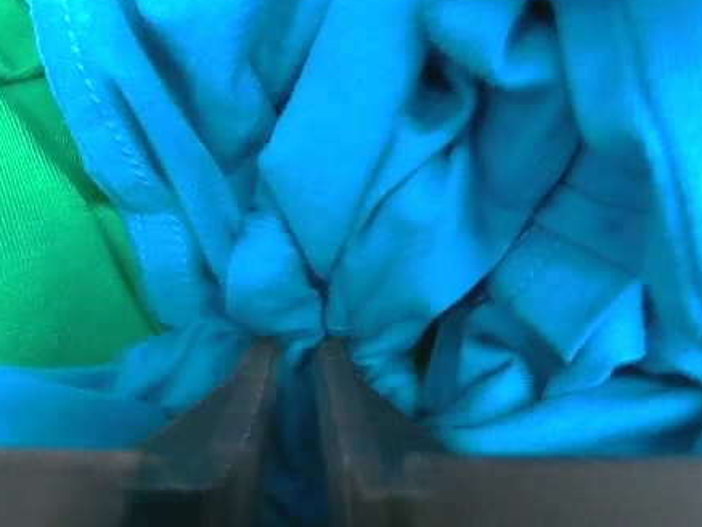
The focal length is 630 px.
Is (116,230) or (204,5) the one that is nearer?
(204,5)

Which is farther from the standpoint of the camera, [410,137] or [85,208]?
[85,208]

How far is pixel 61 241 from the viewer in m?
0.13

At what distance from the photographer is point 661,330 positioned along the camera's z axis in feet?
0.34

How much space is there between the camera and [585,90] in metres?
0.09

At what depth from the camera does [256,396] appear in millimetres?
100

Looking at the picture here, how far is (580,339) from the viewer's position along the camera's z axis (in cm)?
10.2

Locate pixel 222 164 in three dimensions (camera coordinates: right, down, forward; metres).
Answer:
(-0.025, -0.019, 0.119)

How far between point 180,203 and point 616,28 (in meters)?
0.08

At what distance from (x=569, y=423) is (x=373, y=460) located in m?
0.04

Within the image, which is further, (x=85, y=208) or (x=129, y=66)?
(x=85, y=208)

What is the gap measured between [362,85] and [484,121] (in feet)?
0.07

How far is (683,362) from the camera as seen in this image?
9.9 cm

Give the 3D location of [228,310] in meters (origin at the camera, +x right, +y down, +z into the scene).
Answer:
(-0.023, 0.009, 0.118)

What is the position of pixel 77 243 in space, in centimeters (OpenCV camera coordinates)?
(-5.7, -0.4, 12.7)

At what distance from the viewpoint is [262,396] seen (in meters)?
0.10

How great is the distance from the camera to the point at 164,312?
0.13 meters

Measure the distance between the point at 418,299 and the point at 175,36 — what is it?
62mm

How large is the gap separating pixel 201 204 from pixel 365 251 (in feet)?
0.10

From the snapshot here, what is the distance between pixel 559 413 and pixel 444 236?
1.38 inches

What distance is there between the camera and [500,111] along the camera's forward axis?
10.7 centimetres
